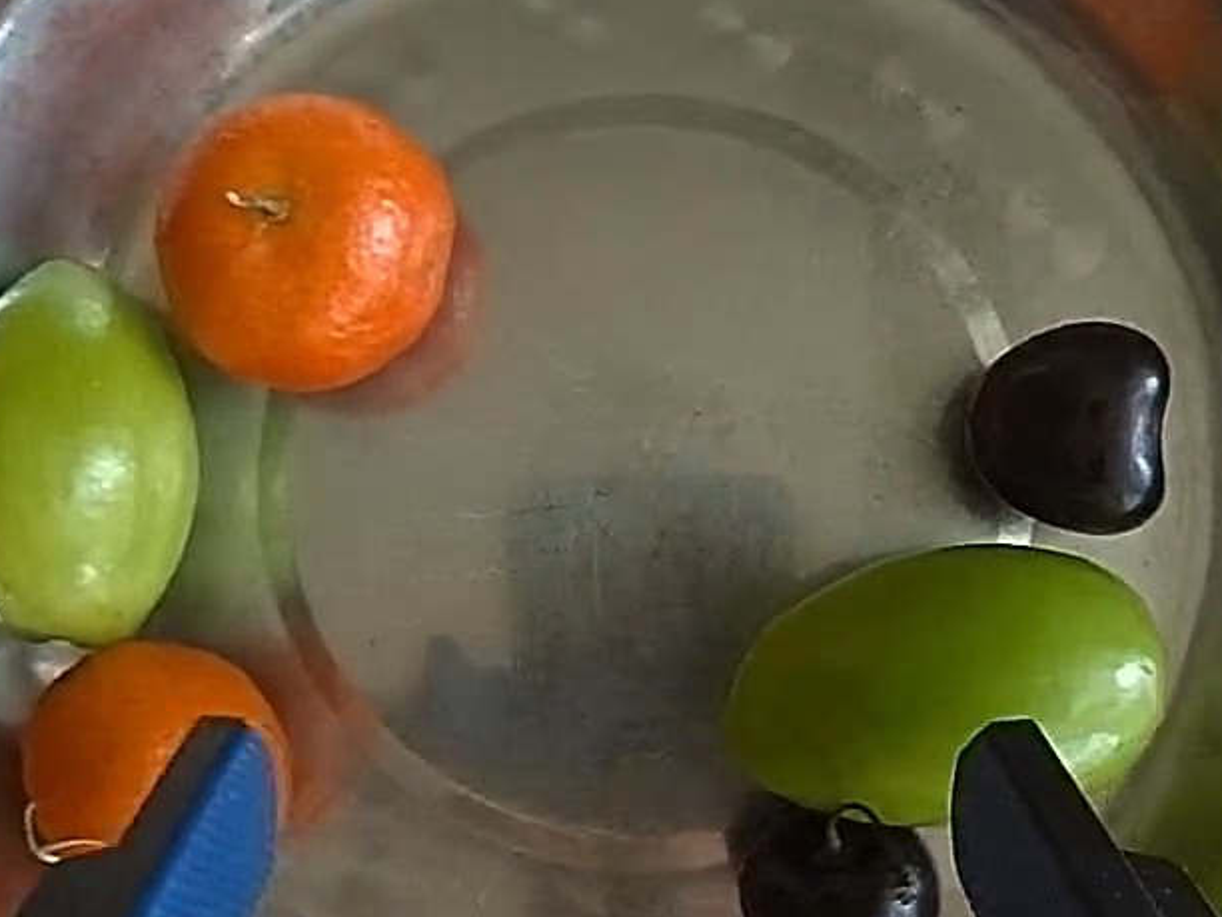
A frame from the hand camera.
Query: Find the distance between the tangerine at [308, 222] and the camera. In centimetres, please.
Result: 15
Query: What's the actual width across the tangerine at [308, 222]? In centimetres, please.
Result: 4
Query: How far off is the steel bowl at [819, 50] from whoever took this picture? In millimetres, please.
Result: 183
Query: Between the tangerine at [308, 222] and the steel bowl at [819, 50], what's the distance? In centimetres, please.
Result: 8
